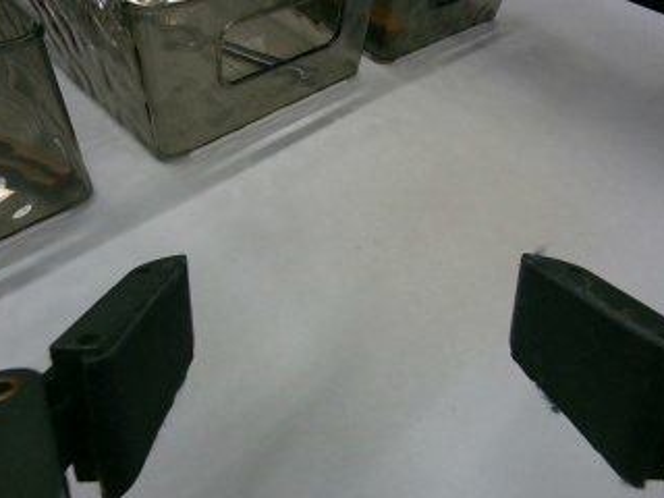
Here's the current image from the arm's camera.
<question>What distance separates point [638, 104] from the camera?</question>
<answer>32.9 centimeters</answer>
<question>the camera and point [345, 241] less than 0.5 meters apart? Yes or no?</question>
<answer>yes</answer>
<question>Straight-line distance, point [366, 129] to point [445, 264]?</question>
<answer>9.9 centimeters</answer>
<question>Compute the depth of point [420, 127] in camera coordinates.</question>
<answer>27.2 centimeters</answer>
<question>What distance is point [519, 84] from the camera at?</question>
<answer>32.3 centimeters</answer>
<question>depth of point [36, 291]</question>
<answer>16.9 centimeters</answer>
